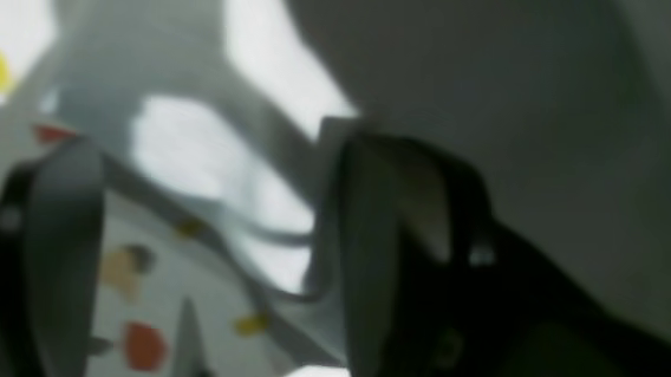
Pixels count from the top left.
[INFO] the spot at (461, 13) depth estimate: 5.9 inches
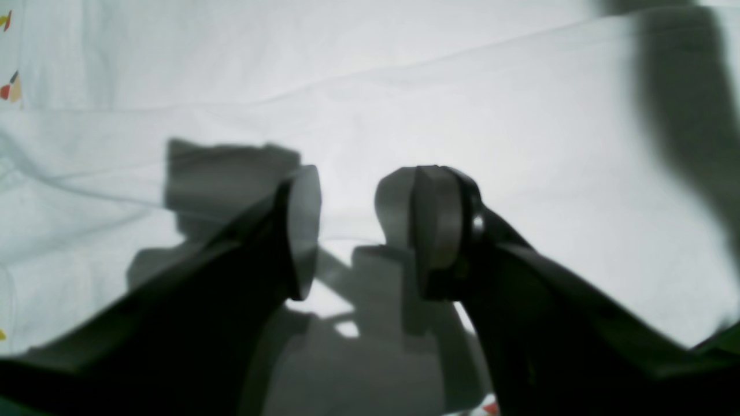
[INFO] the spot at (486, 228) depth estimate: 3.3 inches
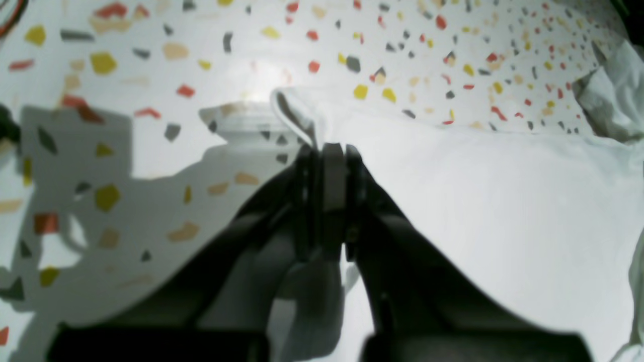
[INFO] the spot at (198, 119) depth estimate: 6.0 inches
